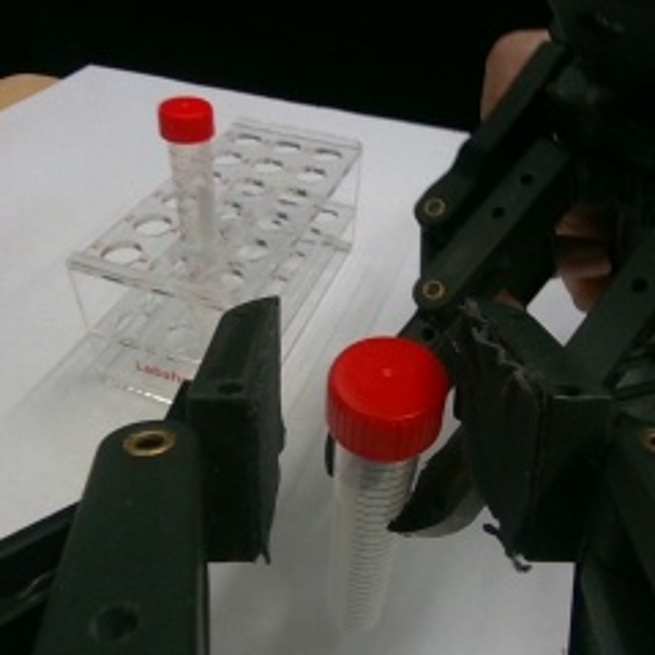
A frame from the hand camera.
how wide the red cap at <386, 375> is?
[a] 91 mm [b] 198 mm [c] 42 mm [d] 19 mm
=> [d]
